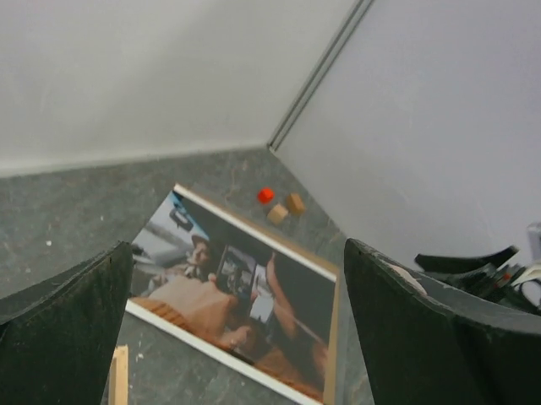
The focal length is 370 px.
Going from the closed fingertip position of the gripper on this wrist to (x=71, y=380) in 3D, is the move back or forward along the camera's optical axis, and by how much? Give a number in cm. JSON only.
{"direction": "back", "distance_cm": 5.8}

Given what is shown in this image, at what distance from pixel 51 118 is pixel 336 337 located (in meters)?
0.639

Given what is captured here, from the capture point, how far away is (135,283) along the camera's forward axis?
55.9 cm

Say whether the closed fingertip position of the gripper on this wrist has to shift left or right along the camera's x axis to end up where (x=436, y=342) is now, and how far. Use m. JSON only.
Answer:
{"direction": "right", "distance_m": 0.050}

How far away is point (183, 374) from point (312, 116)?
71.2cm

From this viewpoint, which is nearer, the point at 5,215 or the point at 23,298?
the point at 23,298

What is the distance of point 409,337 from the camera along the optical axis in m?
0.094

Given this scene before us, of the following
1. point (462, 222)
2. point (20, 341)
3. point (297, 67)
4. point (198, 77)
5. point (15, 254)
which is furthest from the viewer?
point (297, 67)

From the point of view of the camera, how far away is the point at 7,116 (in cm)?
53.4

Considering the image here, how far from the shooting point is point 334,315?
0.724 meters

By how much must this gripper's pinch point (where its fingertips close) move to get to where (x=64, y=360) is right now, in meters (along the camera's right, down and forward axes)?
(-0.038, 0.021, -0.061)

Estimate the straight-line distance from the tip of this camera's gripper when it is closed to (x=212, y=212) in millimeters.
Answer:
611

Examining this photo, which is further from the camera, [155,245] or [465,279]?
[155,245]

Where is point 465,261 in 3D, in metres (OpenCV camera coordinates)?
(0.261, 0.080, 0.512)

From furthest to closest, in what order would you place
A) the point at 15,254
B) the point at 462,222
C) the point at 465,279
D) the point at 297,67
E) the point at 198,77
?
the point at 297,67, the point at 462,222, the point at 198,77, the point at 15,254, the point at 465,279

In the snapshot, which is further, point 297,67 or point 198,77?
point 297,67

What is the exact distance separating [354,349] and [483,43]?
0.620 meters

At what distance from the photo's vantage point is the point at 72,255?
21.34 inches

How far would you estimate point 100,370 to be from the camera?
0.111 metres

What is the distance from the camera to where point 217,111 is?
2.738 feet

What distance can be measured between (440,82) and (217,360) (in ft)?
2.231

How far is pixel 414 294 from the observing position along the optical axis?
0.093 metres

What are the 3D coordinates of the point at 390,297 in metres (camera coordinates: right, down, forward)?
(0.033, 0.027, 0.105)

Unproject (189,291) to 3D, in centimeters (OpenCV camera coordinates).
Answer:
(-13.5, 14.8, 59.8)

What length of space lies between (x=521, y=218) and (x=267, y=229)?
0.484m

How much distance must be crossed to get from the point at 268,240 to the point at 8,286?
1.541ft

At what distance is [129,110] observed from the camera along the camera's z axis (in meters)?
0.677
